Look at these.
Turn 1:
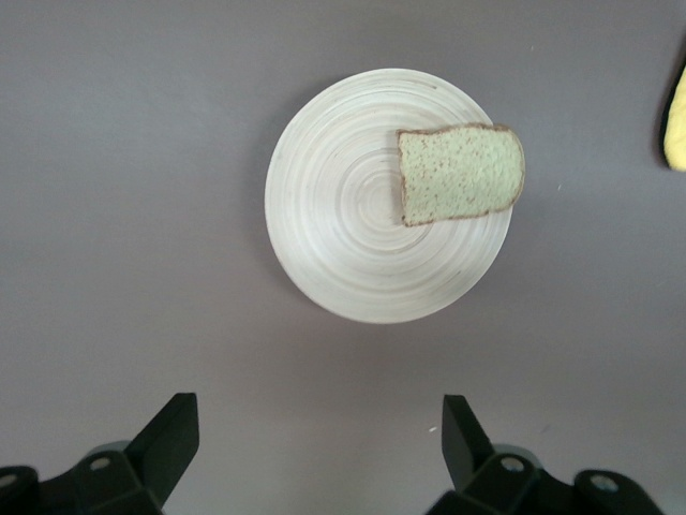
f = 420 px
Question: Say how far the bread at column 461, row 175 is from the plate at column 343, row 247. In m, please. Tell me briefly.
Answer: Approximately 0.168m.

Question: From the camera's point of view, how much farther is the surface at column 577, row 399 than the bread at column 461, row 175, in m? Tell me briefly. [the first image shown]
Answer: 0.156m farther.

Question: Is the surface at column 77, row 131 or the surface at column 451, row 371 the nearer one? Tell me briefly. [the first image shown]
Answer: The surface at column 77, row 131, by the look of it.

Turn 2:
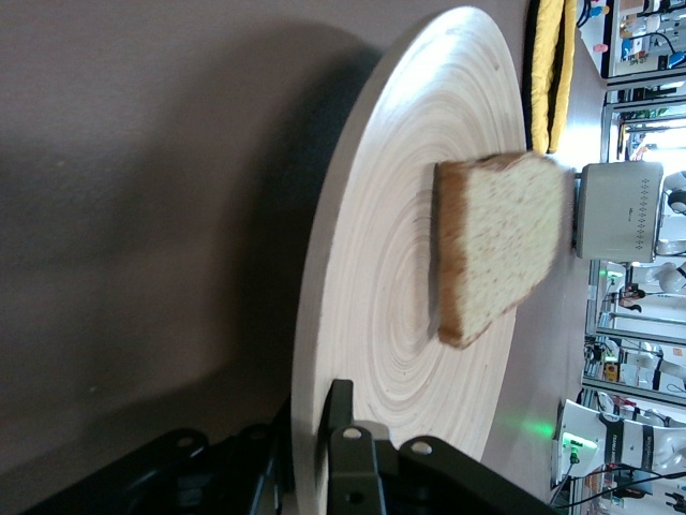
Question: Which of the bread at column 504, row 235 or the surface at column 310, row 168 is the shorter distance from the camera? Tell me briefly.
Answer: The surface at column 310, row 168 is closer to the camera.

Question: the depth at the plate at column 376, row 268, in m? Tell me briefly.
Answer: 0.192m.

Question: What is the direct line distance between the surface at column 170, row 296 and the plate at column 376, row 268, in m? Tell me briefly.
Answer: 0.091m or so.

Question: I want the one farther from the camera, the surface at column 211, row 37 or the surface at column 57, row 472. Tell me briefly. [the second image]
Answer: The surface at column 211, row 37 is further away.

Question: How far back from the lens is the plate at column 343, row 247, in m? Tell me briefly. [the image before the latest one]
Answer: About 0.531m from the camera.

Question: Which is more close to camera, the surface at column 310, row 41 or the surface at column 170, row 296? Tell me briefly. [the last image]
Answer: The nearer one is the surface at column 170, row 296.

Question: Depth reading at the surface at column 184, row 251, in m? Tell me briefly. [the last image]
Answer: I'd say 0.138m.

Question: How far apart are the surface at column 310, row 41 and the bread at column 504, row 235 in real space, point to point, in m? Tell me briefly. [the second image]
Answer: approx 0.167m

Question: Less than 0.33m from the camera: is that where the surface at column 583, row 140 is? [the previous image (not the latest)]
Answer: No.

